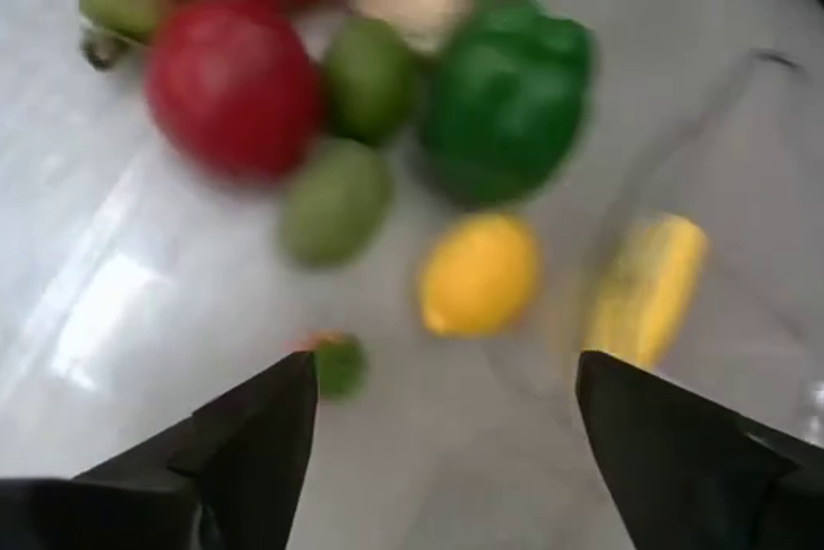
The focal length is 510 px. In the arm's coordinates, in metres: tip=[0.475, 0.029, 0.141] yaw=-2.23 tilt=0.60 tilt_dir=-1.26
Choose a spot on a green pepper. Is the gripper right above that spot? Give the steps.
Green pepper: at (512, 71)
Spot straight below the gripper: (329, 370)
Gap right in the image ~ 0.056 m
Gap up in the image ~ 0.114 m
Image right, in the arm's axes = (cos(yaw), sin(yaw)) = (cos(-2.23), sin(-2.23)) = (-0.612, -0.790)
Image up, in the arm's axes = (-sin(yaw), cos(yaw)) = (0.790, -0.612)
Move = gap right * image right + gap up * image up = 0.056 * (-0.612, -0.790) + 0.114 * (0.790, -0.612) = (0.056, -0.114) m
New position = tip + move = (0.475, 0.029) + (0.056, -0.114) = (0.531, -0.085) m
Distance to move = sqrt(0.056**2 + (-0.114)**2) = 0.127 m
Lined up (within 0.02 m)? 0.127 >= 0.02, so no
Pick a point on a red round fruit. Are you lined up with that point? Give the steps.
Red round fruit: at (232, 78)
Spot straight below the gripper: (329, 370)
Gap right in the image ~ -0.044 m
Gap up in the image ~ 0.105 m
Image right, in the arm's axes = (cos(yaw), sin(yaw)) = (cos(-2.23), sin(-2.23)) = (-0.612, -0.790)
Image up, in the arm's axes = (-sin(yaw), cos(yaw)) = (0.790, -0.612)
Move = gap right * image right + gap up * image up = -0.044 * (-0.612, -0.790) + 0.105 * (0.790, -0.612) = (0.110, -0.029) m
New position = tip + move = (0.475, 0.029) + (0.110, -0.029) = (0.585, 0.000) m
Distance to move = sqrt(0.110**2 + (-0.029)**2) = 0.114 m
Lined up (within 0.02 m)? 0.114 >= 0.02, so no
